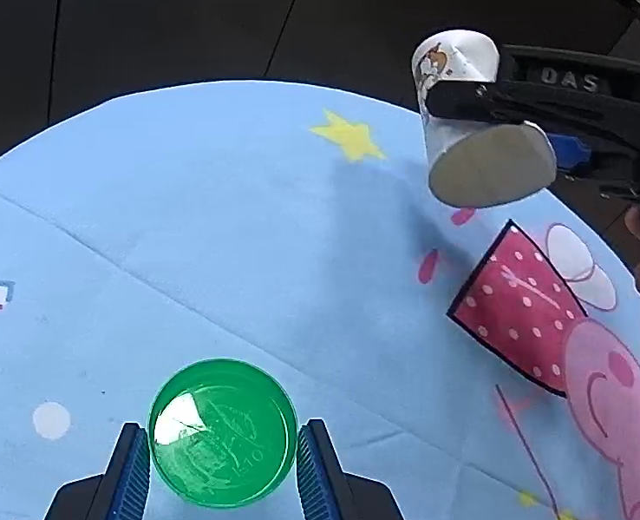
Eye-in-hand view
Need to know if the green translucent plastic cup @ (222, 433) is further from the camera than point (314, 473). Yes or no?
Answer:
yes
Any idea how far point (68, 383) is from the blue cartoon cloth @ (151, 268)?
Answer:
6.4 centimeters
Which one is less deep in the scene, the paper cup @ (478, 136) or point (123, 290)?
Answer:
point (123, 290)
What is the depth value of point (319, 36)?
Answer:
81.5 centimeters
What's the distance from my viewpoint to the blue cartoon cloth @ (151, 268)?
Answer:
21.6 centimeters
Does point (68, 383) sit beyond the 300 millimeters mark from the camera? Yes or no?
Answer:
no
